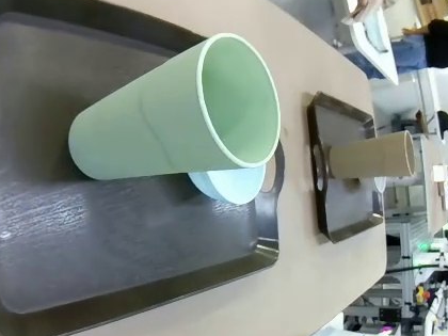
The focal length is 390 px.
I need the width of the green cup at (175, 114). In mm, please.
72
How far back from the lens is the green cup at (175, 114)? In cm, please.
21.5
